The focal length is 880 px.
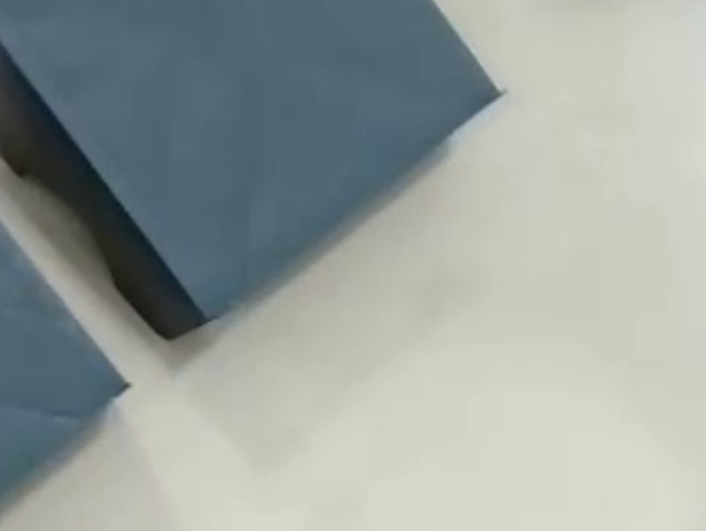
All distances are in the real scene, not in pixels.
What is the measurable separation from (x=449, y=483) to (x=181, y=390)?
0.483 ft

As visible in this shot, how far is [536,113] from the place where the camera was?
562 mm

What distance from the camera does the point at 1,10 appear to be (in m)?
0.36

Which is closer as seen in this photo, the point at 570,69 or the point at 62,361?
the point at 62,361

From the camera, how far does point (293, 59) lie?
428mm

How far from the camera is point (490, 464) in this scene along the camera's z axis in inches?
18.09

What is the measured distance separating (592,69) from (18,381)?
43.8cm

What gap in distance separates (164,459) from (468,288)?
0.20m

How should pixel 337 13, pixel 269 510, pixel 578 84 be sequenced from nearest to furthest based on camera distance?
pixel 269 510
pixel 337 13
pixel 578 84

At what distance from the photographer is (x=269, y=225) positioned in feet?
1.33

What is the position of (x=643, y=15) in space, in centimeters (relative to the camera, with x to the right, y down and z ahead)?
(22.6, -19.2, 63.6)

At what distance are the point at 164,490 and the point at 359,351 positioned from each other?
0.412 feet

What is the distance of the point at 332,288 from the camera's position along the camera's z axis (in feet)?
1.55

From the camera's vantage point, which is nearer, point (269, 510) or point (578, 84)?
point (269, 510)

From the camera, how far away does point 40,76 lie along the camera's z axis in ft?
1.21

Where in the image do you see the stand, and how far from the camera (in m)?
(195, 45), 0.407 m

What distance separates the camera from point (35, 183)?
1.457 feet

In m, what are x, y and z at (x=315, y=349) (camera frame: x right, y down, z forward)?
(-0.019, 0.043, 0.456)
